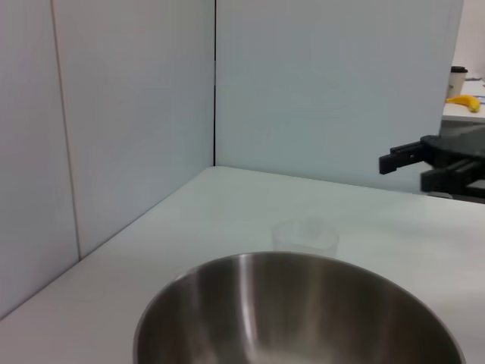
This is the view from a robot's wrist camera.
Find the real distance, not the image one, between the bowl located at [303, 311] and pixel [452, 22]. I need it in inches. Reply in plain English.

I get 20.8 in.

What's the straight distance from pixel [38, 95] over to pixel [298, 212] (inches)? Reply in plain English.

About 16.1 in apart.

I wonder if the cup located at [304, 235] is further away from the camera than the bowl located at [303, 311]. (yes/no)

yes

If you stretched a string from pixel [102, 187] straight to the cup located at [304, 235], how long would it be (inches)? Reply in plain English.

Looks like 10.5 in.

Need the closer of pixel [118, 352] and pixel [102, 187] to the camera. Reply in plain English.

Pixel [118, 352] is closer to the camera.

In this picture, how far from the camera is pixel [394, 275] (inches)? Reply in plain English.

Pixel [394, 275] sits about 21.9 in away.

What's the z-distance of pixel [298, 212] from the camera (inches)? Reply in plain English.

Pixel [298, 212] sits about 28.2 in away.

